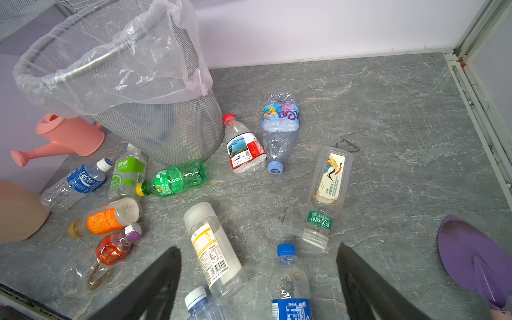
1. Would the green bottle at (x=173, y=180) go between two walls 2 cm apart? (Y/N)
N
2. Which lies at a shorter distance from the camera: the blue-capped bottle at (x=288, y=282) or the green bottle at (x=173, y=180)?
the blue-capped bottle
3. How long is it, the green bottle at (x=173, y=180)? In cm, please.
about 16.3 cm
